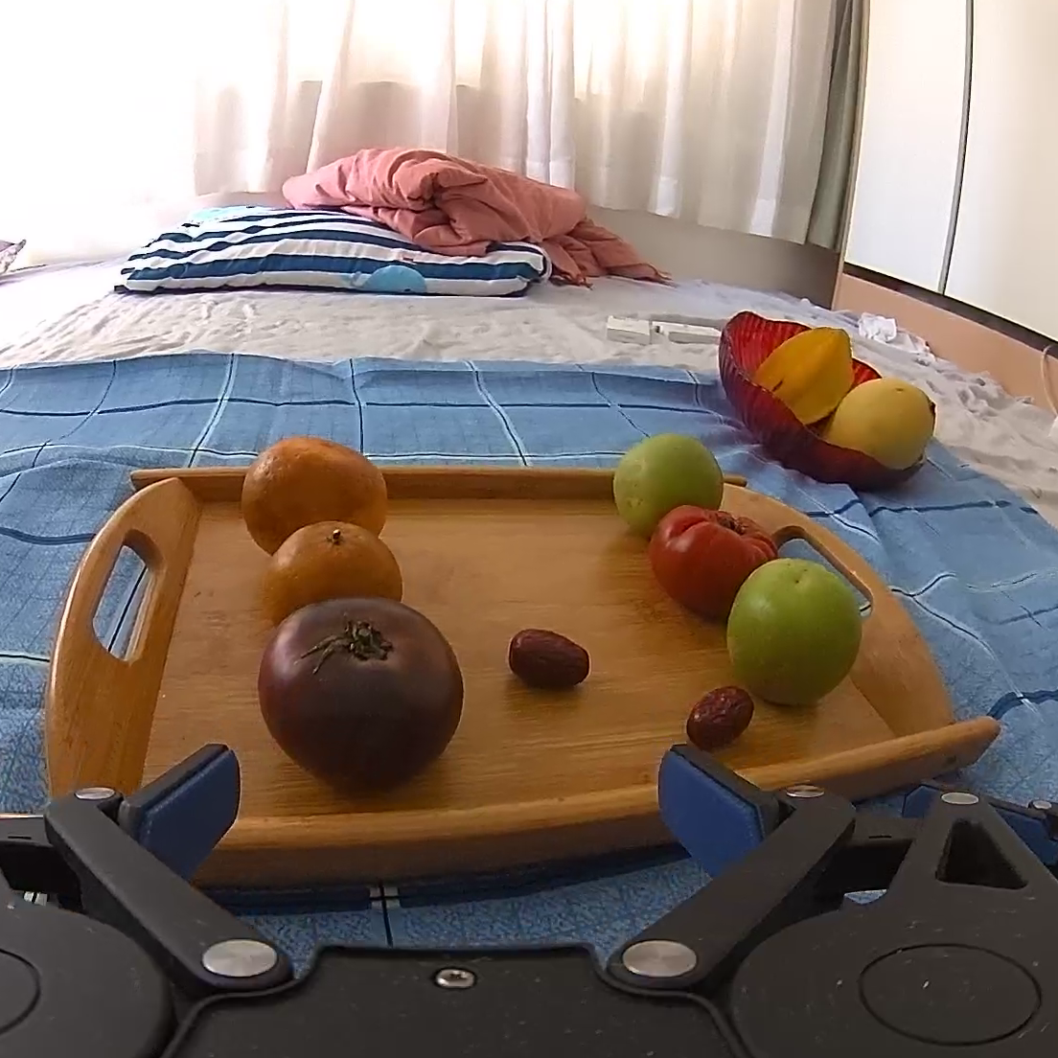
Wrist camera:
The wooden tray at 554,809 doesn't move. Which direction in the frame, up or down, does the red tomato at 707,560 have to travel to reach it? down
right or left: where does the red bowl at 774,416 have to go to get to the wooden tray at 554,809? left
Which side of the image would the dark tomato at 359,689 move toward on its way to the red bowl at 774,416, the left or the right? right
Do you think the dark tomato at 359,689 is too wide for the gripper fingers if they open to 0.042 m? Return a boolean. true
